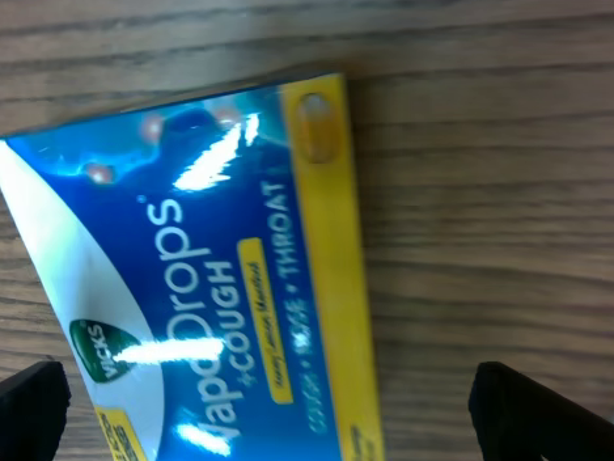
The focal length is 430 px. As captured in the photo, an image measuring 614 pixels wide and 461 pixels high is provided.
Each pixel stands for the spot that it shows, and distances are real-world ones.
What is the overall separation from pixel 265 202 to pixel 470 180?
0.205 ft

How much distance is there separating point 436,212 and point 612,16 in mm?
61

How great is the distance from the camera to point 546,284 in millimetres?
136

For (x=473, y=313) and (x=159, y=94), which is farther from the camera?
(x=473, y=313)

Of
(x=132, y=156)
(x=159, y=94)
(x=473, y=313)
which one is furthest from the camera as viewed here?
(x=473, y=313)

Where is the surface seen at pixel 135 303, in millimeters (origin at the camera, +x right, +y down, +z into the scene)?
(-42, 18, 100)

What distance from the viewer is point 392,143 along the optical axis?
118 mm

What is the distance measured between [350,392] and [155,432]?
0.06 meters

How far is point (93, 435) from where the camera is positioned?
6.12 inches

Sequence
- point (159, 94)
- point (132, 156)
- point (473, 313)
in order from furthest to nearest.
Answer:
point (473, 313) → point (159, 94) → point (132, 156)

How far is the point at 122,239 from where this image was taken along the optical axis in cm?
9.5

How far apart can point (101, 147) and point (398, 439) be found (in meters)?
0.14

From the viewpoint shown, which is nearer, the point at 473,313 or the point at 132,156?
the point at 132,156

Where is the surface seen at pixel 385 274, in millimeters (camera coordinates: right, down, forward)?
(24, 13, 133)

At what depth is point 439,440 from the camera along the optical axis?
0.16 m

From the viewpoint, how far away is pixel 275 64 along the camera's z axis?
0.360 feet

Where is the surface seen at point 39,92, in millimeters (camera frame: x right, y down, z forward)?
(-74, -38, 109)

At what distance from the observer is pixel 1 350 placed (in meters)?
0.14

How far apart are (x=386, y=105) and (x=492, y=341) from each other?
0.274ft

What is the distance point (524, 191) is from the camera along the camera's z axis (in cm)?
12.5

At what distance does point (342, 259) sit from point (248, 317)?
2.7cm

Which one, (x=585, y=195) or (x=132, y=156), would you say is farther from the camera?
(x=585, y=195)

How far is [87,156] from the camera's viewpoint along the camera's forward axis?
0.293 feet
